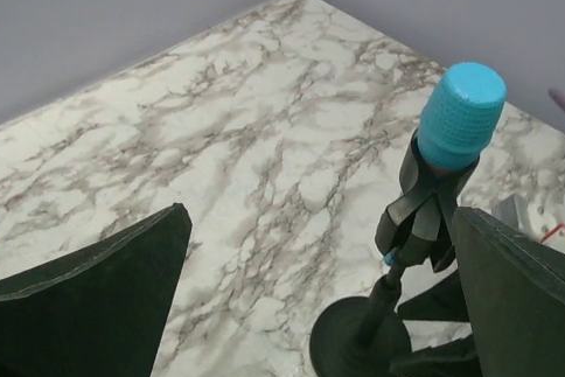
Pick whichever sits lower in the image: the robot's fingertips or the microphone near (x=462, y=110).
the robot's fingertips
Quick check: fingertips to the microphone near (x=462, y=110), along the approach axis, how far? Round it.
10 cm
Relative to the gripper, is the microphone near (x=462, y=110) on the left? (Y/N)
N
